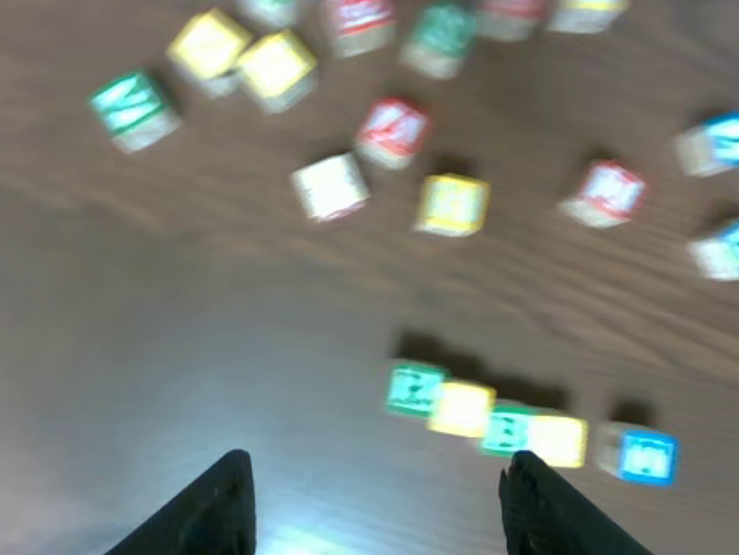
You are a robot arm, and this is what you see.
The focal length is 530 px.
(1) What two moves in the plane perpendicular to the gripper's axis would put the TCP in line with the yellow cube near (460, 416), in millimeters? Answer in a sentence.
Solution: In the tool frame, pointing the fingers straight at the yellow cube near (460, 416) calls for a shift of 52 mm to the right and 135 mm down.
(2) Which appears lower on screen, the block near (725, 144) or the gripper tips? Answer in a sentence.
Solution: In the picture, the gripper tips appear lower than the block near (725, 144).
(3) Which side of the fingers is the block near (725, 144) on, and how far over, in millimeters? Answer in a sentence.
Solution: The lateral offset of the block near (725, 144) from the gripper fingertips is 224 mm to the right.
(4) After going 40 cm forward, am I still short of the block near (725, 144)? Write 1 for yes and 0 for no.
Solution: 0
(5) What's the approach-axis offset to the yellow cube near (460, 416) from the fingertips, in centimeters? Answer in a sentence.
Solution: To be level with the yellow cube near (460, 416), the gripper must still advance 18 cm.
